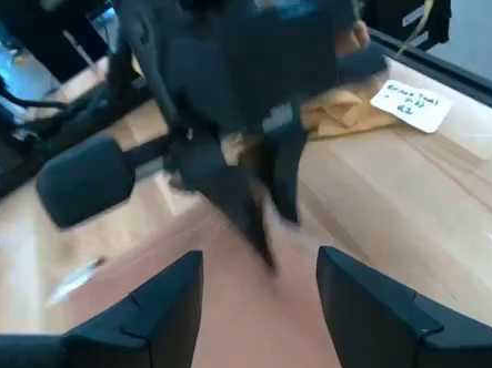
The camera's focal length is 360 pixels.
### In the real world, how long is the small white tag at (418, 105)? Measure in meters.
0.05

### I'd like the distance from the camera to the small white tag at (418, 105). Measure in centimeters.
26

